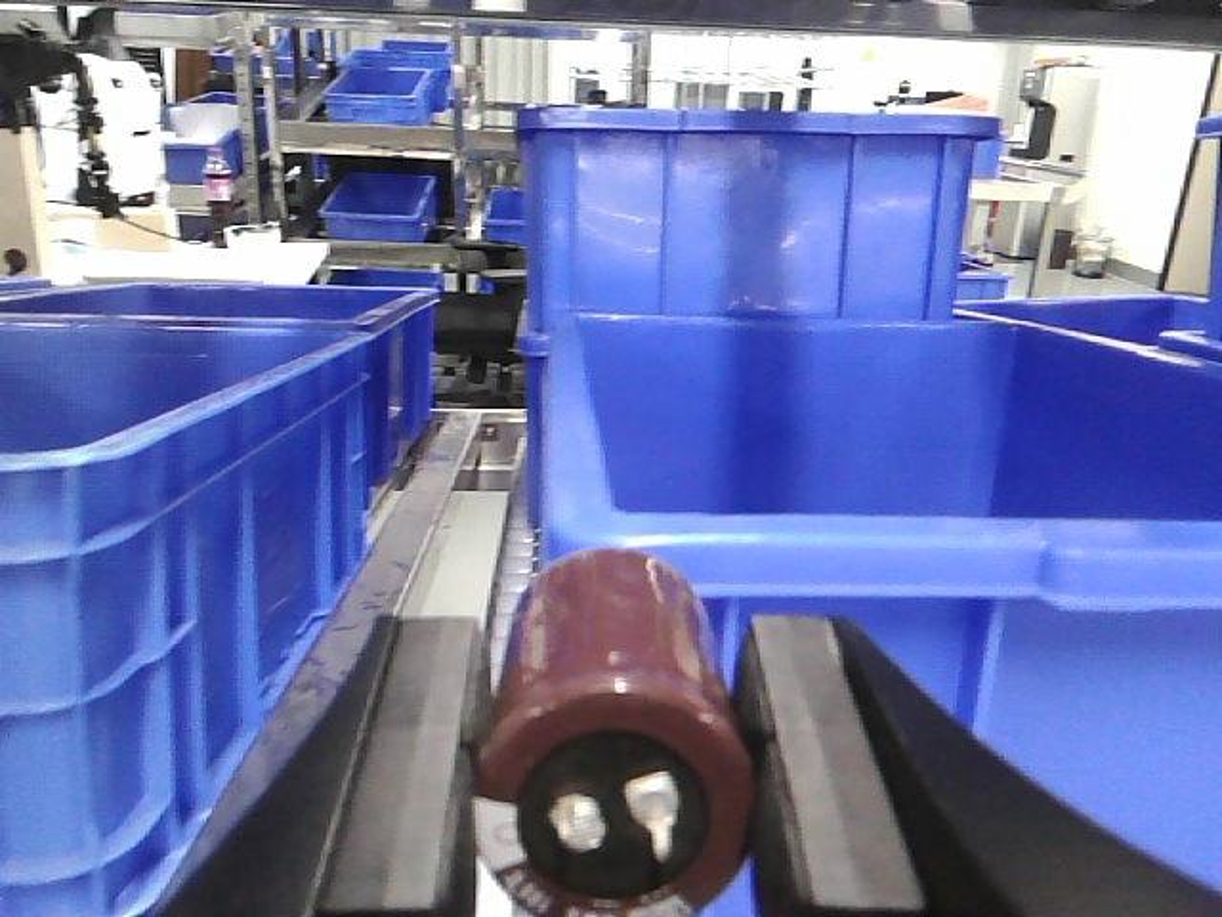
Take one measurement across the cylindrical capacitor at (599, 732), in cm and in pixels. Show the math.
True span ≈ 2.5 cm
Opposite edges: (489, 732), (739, 732)
Span in the image = 739 - 489 = 250 px
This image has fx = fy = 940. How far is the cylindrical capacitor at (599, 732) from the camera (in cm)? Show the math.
Depth = focal length * true span / span in the image = 940 * 2.5 / 250 = 9.4 cm
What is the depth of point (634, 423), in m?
0.686
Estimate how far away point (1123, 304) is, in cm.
108.6
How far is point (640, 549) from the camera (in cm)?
21.3
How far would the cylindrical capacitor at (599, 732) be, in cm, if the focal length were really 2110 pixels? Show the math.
Depth = focal length * true span / span in the image = 2110 * 2.5 / 250 = 21.1 cm
